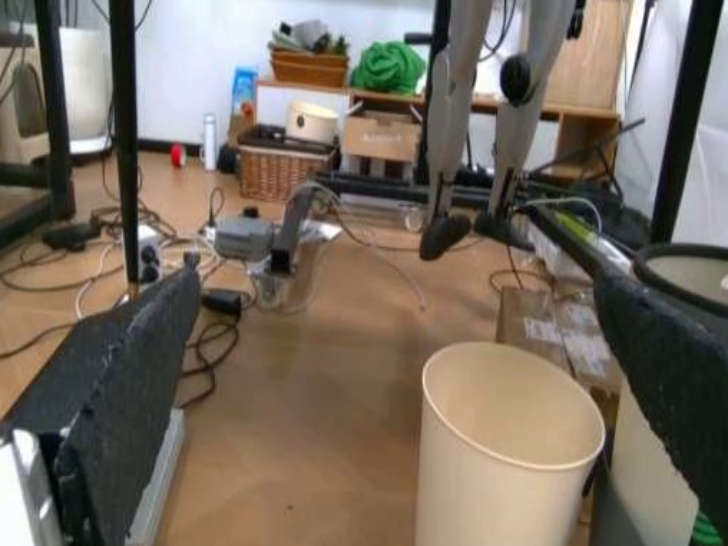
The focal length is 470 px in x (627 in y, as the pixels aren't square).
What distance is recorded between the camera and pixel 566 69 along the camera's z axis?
7.379 ft

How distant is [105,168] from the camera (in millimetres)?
2315

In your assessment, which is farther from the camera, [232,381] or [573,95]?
[573,95]

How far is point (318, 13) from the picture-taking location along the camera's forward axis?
97.23 inches

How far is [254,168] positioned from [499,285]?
1132 mm

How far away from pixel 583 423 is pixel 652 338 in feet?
1.89

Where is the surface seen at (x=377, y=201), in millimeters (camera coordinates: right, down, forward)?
(65, -247, 2135)

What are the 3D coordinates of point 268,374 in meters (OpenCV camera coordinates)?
(-0.218, 0.176, 1.067)

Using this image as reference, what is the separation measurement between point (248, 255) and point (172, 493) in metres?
0.86

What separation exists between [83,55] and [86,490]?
2.61m

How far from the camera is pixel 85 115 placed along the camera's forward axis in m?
2.26

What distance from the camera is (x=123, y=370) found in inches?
3.33

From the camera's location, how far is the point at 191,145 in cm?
266.3

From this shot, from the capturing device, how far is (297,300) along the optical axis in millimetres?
1374

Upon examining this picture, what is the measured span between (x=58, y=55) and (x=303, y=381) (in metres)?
1.29

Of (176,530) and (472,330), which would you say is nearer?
(176,530)

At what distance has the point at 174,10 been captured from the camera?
2.49 meters

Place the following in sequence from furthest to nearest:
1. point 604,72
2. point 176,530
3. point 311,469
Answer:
1. point 604,72
2. point 311,469
3. point 176,530

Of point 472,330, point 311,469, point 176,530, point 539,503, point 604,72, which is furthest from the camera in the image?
point 604,72

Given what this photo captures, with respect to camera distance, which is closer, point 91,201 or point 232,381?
point 232,381

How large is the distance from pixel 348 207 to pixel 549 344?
1394 mm

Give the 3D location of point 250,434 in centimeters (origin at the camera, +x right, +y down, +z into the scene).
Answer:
(-22.1, 23.7, 90.1)

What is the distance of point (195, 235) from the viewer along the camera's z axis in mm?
1649
